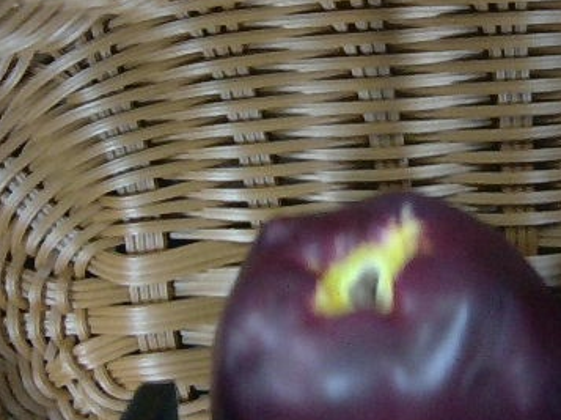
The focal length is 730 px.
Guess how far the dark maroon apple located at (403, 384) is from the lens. 13.3cm from the camera.
